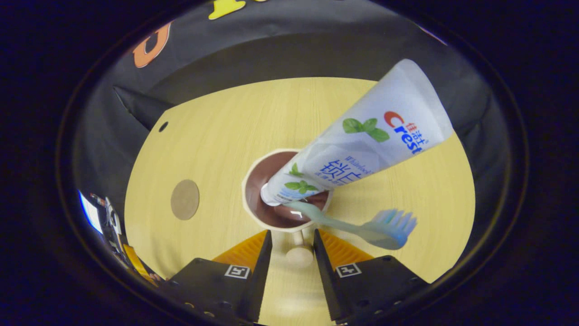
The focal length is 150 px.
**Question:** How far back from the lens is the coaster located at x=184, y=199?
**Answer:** 8.4 inches.

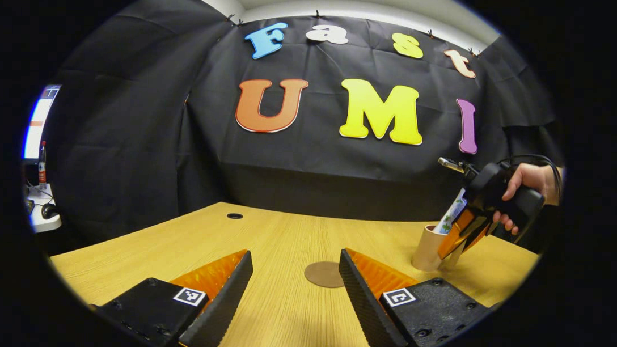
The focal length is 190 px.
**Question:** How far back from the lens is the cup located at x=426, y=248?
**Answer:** 10.6 inches.

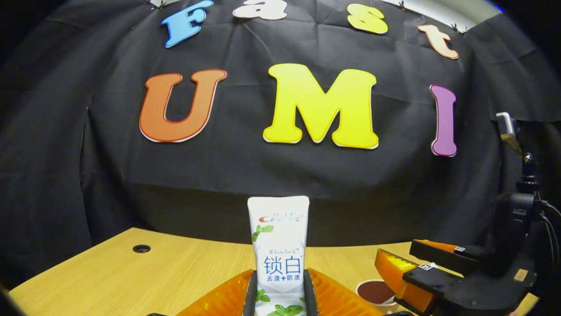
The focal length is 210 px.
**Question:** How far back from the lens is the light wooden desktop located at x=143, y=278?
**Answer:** 11.9 inches.

